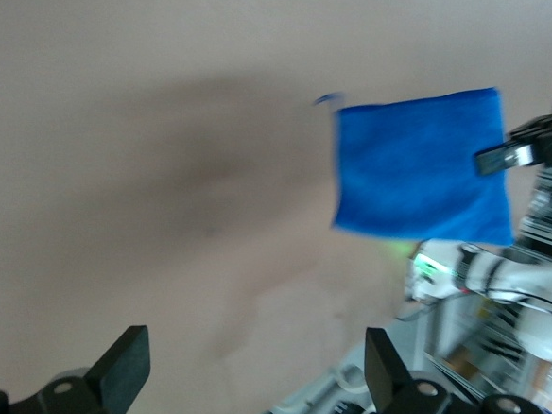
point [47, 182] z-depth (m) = 0.468
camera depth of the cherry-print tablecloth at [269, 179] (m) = not found
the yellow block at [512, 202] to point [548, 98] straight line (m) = yellow block not found
